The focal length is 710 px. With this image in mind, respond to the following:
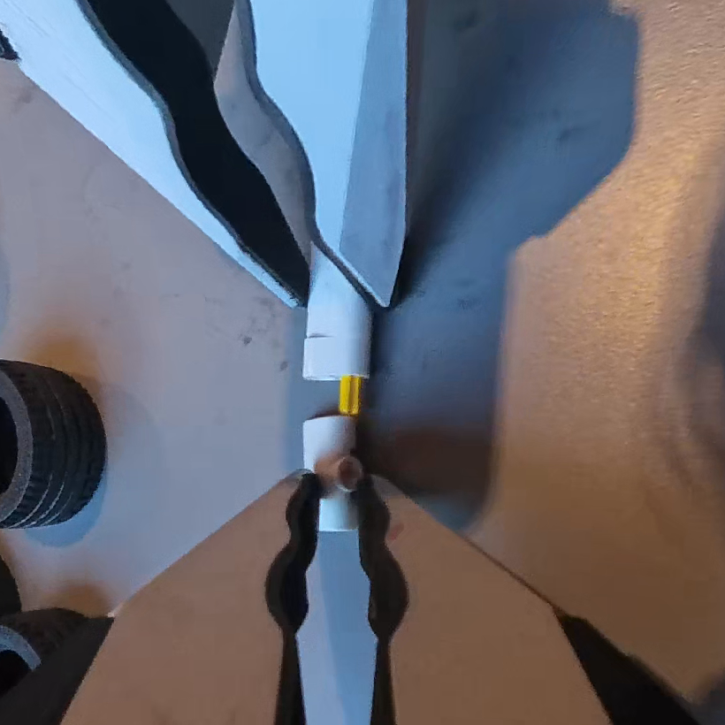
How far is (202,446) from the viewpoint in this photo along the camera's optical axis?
0.176 m

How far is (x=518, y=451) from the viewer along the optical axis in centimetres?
14.1

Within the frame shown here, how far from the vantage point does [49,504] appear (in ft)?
0.587

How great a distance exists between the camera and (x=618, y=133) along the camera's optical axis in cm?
14.3

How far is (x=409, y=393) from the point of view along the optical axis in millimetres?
154

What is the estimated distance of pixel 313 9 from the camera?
0.109 metres

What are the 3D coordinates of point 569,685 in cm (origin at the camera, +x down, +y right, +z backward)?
(3.8, 2.5, -7.8)

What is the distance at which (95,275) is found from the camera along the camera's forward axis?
19.9 cm

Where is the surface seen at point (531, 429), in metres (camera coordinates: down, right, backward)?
(0.014, 0.033, -0.141)

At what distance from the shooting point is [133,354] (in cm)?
19.0

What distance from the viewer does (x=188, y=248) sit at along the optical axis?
0.608 ft
